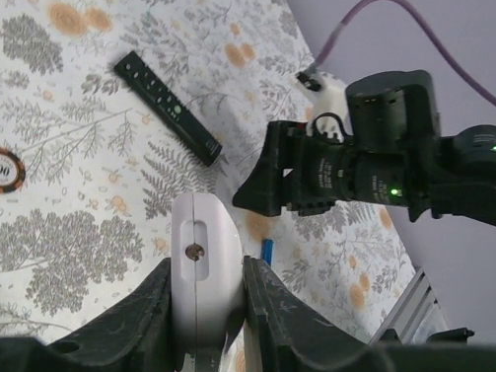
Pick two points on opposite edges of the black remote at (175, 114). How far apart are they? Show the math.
Physical size ≈ 14.9 cm
Edge pixels: (122, 59), (216, 156)
Size in pixels = √((216 - 122)² + (156 - 59)²) = 135 px
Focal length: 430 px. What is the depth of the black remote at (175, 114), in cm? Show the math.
Distance from the camera = focal length × physical size / size in pixels = 430 × 14.9 / 135 = 47.5 cm
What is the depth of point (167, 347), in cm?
10.0
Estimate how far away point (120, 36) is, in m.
0.483
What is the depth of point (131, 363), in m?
0.065
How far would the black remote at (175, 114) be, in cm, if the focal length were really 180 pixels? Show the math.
Distance from the camera = focal length × physical size / size in pixels = 180 × 14.9 / 135 = 19.9 cm
